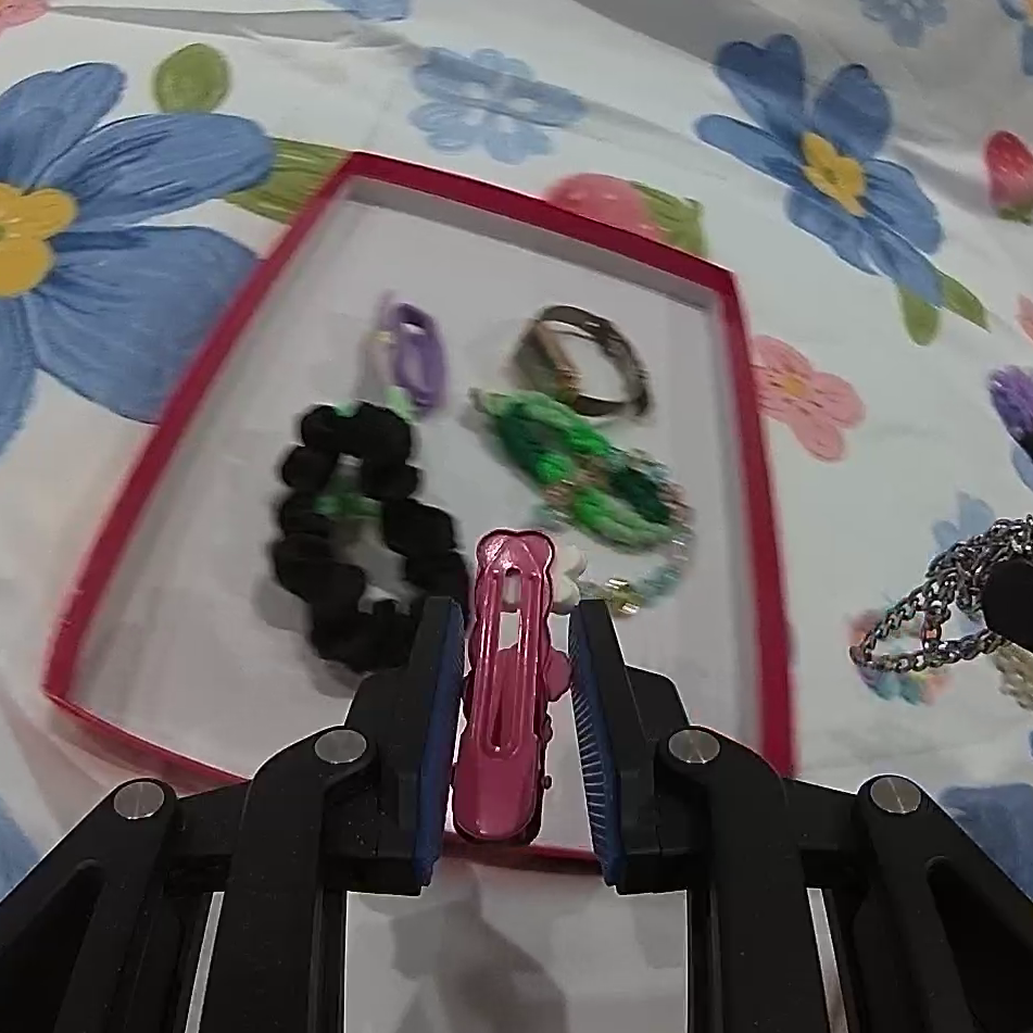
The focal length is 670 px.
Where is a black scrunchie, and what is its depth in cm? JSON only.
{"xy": [366, 639], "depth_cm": 17.7}
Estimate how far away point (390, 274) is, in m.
0.296
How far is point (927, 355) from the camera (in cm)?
40.5
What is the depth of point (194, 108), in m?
0.305
